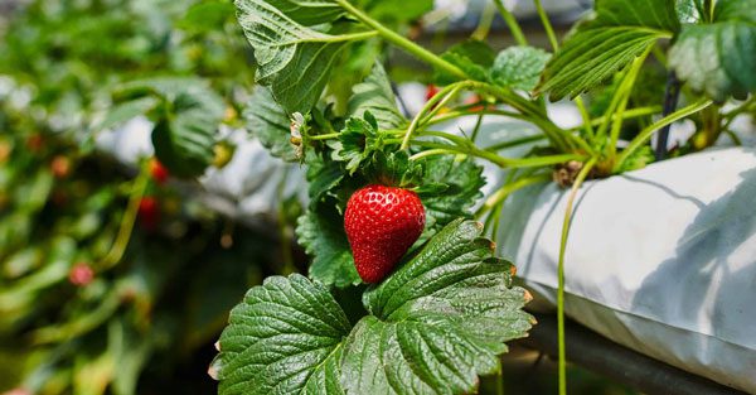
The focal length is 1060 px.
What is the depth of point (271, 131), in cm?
49.2
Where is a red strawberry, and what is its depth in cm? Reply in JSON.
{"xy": [382, 227], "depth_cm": 40.4}
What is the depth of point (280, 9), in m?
0.435
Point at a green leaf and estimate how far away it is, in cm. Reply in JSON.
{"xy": [182, 121], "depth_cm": 60.4}
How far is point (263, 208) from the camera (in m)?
0.662
